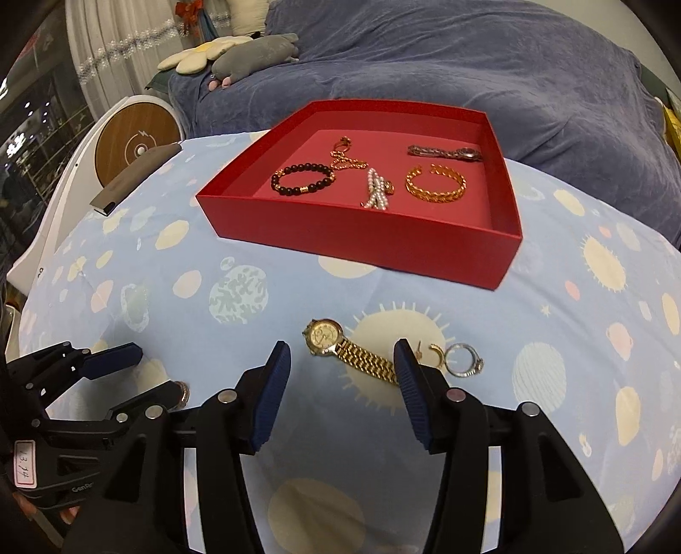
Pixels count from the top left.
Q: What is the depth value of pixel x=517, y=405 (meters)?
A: 0.111m
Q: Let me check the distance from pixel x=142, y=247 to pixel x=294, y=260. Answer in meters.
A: 0.203m
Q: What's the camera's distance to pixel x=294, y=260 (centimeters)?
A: 19.6cm
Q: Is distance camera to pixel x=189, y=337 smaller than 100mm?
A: no
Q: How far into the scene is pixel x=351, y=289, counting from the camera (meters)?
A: 0.175m
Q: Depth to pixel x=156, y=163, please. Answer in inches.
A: 15.3in
